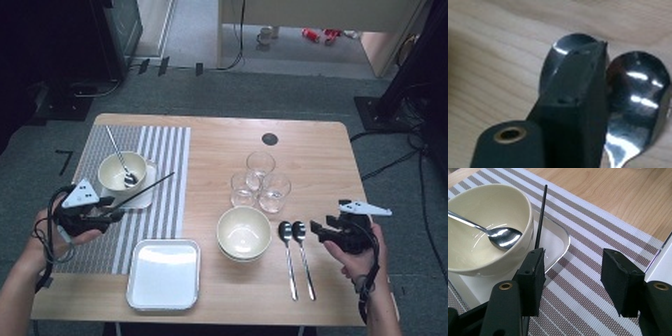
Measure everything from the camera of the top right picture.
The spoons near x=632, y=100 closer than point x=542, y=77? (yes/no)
yes

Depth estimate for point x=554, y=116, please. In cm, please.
7.6

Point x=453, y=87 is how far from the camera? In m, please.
0.225

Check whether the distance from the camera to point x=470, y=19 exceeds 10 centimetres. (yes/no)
yes

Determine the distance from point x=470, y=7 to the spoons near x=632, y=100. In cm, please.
13.1

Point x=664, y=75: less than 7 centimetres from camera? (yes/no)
no

